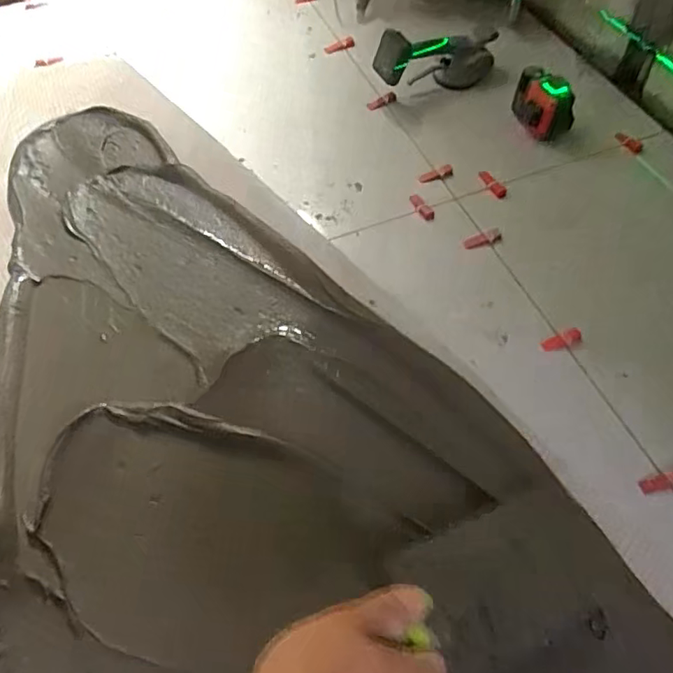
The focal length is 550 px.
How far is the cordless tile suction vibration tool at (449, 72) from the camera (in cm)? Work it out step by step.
Edge pixels: (374, 58), (494, 61)
Real size across the line of sight ~ 28.8 cm
Size in pixels = sqrt((494 - 374)**2 + (61 - 58)**2) = 120 px
Depth = focal length * real size / size in pixels = 550 * 28.8 / 120 = 132.0 cm
